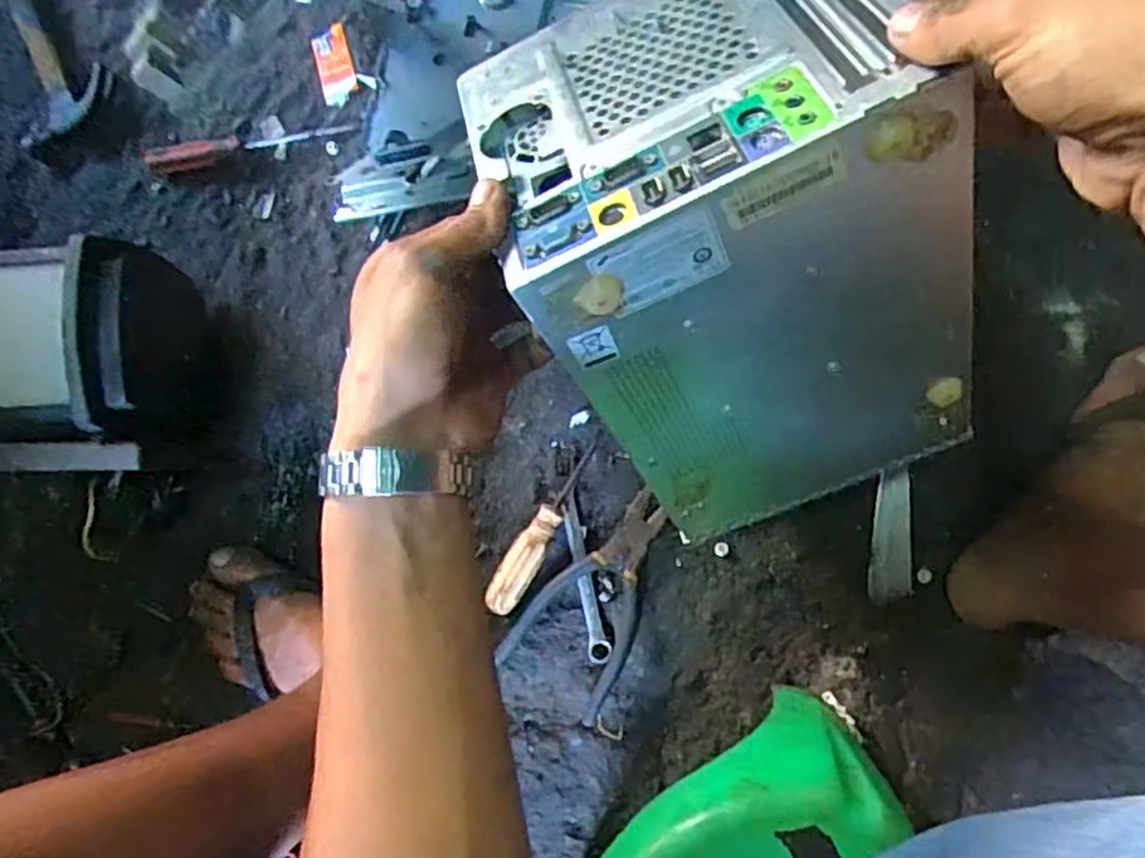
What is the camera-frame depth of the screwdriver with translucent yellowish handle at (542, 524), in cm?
62.0
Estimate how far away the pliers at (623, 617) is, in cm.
60.7
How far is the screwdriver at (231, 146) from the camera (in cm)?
67.3
